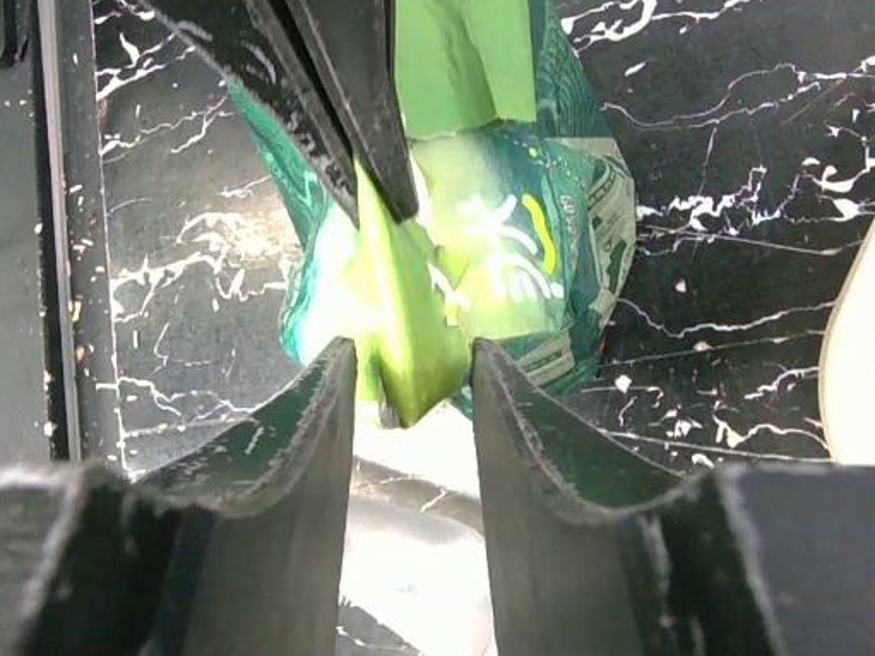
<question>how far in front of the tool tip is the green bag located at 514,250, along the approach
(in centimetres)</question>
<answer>Around 3.0 cm to go.</answer>
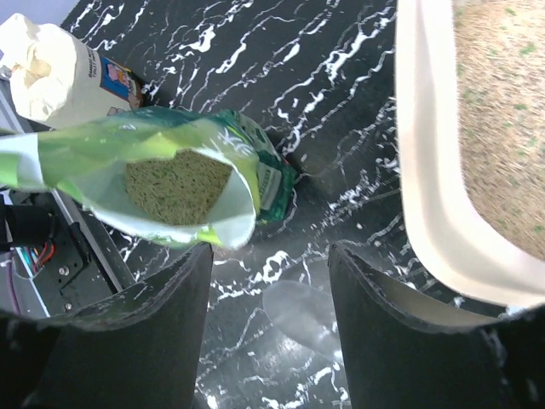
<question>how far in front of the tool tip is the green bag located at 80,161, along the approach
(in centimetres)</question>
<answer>Around 6.1 cm to go.</answer>
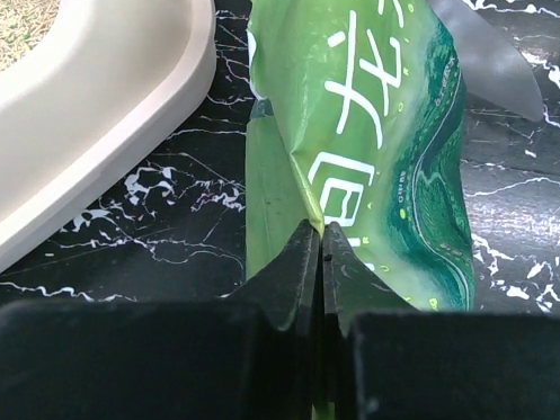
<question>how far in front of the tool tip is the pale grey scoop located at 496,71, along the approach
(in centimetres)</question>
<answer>Around 19.4 cm to go.</answer>
